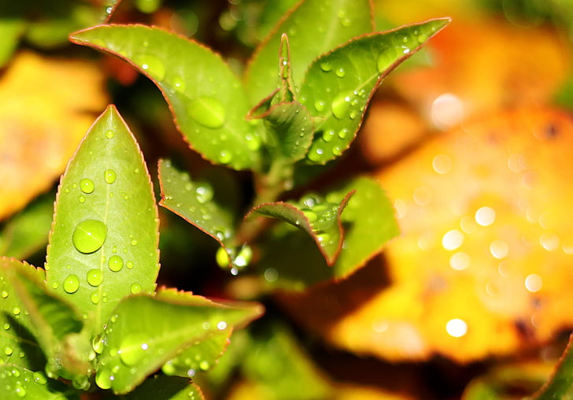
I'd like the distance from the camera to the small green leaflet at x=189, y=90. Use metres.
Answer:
0.119
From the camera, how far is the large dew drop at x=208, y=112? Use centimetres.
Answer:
12.1
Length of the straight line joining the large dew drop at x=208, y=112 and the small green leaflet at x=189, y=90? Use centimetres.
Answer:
0.4
